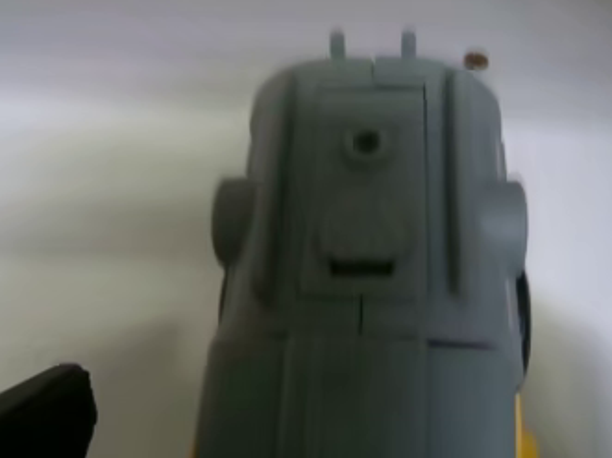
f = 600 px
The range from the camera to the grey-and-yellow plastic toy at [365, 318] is 7.4 cm.
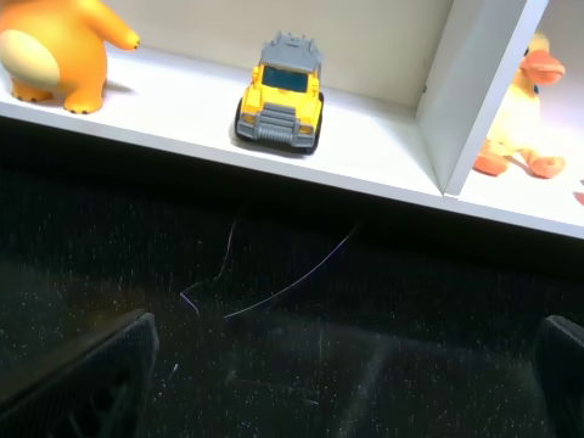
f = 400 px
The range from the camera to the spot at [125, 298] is 28.4 cm.
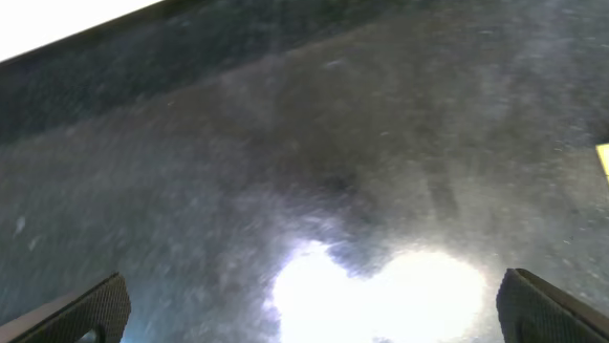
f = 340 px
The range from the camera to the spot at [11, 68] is 32.8 cm.
